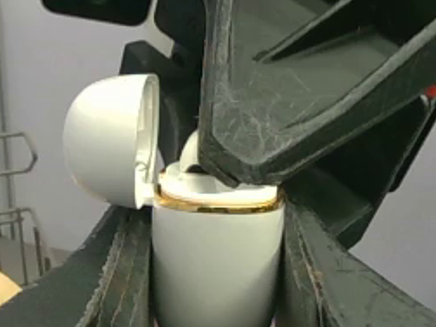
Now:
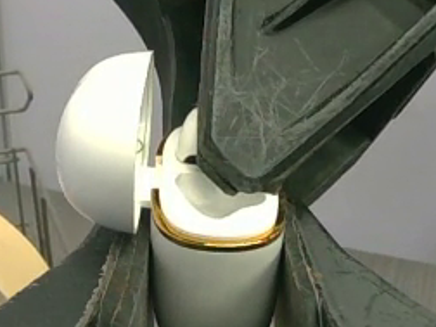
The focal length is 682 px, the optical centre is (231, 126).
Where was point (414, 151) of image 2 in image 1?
[414, 204]
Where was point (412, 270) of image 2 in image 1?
hidden
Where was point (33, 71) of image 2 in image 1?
[38, 135]
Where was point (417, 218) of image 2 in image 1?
[420, 271]
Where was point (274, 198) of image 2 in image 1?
moved
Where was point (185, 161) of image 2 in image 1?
moved
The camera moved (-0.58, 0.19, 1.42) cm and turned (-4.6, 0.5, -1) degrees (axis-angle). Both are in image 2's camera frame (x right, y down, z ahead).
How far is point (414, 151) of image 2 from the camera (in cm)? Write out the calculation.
In image 1: (414, 204)
Lens distortion: small
Corrected for the turn = (414, 204) rotated by (4.6, -0.5, 1) degrees = (406, 152)
Parallax in x = 406 - 414 = -8 px, too small to triangulate
Depth ≈ 79.5 cm
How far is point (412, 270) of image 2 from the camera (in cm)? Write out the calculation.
In image 1: hidden, so can't triangulate
Depth ≈ 77.0 cm
